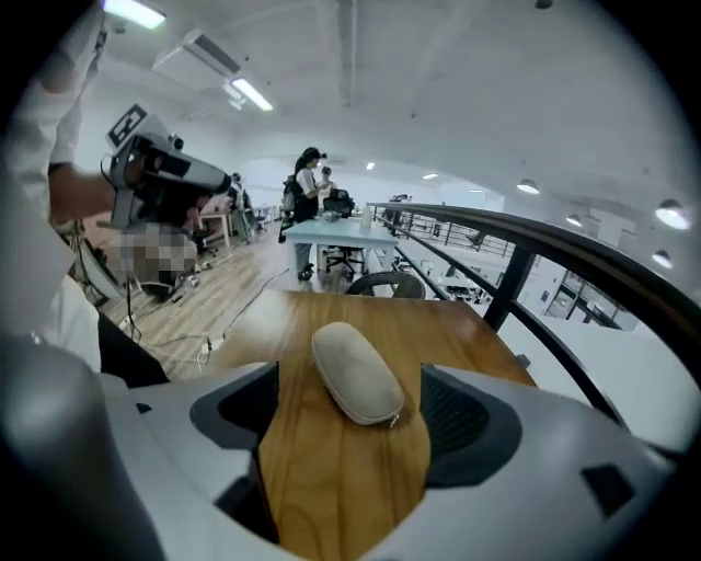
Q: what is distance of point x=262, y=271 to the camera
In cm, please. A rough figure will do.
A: 219 cm
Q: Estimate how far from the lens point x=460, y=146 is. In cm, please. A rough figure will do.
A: 290 cm
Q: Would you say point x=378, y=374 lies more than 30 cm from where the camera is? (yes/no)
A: no
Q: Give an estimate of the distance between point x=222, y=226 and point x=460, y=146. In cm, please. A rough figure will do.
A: 597 cm
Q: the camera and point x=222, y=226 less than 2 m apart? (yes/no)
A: no
